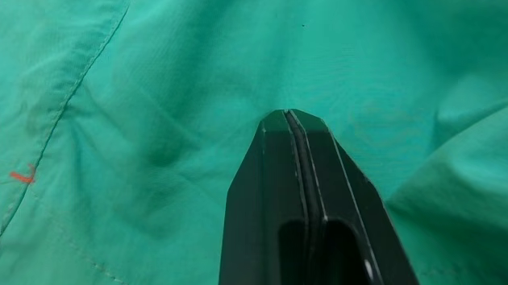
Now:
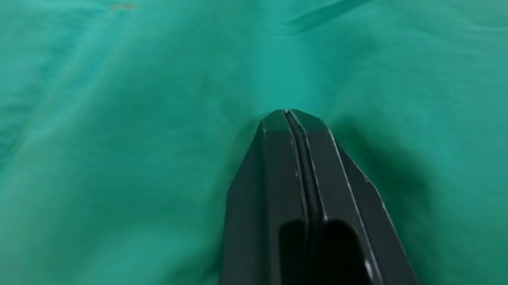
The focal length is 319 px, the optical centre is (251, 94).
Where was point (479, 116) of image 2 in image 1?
out of view
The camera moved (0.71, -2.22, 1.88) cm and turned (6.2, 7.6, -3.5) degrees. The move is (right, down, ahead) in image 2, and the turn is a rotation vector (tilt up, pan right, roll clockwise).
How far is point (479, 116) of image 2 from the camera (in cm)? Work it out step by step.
In image 1: out of view, so can't triangulate
Depth by eye: about 7.4 cm
